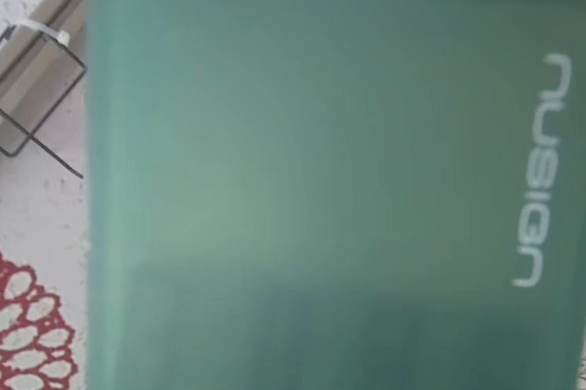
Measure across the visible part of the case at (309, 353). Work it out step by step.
Actual size ≈ 6.9 cm
Edge pixels: (88, 352), (580, 356)
Size in the image = √((580 − 88)² + (356 − 352)²) = 492 px
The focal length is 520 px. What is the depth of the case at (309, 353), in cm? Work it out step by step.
Depth = focal length × actual size / size in the image = 520 × 6.9 / 492 = 7.3 cm
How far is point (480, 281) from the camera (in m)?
0.071
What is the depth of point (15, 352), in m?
0.451
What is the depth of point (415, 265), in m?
0.071
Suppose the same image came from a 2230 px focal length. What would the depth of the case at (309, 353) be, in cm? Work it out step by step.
Depth = focal length × actual size / size in the image = 2230 × 6.9 / 492 = 31.3 cm
